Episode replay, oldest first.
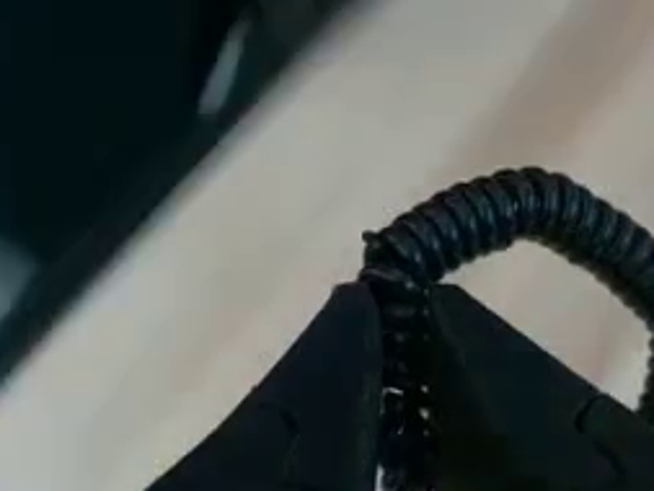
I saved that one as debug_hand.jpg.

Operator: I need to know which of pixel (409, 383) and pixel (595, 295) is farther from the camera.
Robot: When pixel (409, 383) and pixel (595, 295) are compared by camera distance, the farther is pixel (595, 295).
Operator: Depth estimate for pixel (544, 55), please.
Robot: Measured from the camera, pixel (544, 55) is 0.244 metres away.
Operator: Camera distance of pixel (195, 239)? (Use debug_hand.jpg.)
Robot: The z-distance from the camera to pixel (195, 239) is 0.259 metres.
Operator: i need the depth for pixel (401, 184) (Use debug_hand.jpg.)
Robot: From the lens, pixel (401, 184) is about 0.242 metres away.
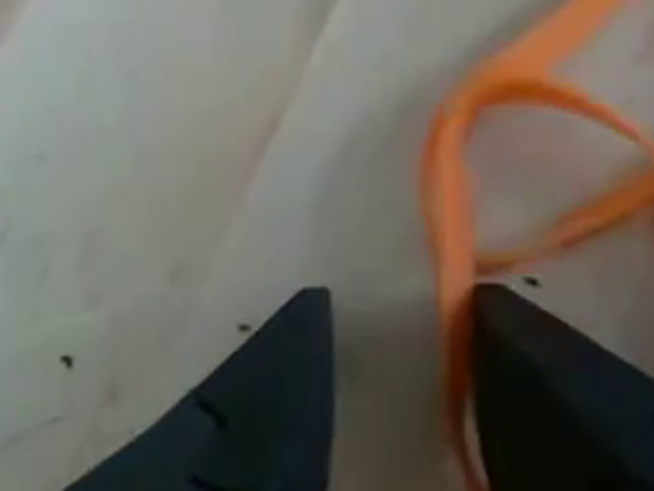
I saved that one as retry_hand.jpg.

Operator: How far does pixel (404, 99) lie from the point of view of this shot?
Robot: The z-distance from the camera to pixel (404, 99) is 0.114 metres.
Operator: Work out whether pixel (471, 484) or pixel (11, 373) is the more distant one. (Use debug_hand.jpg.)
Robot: Between pixel (471, 484) and pixel (11, 373), the more distant from the lens is pixel (11, 373).
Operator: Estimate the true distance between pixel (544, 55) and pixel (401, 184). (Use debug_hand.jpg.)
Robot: Pixel (544, 55) and pixel (401, 184) sit about 0.057 metres from each other.
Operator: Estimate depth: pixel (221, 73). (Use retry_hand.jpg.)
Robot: The scene depth at pixel (221, 73) is 0.118 metres.
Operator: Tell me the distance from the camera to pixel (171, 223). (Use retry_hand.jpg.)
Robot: Pixel (171, 223) lies at roughly 0.115 metres from the camera.
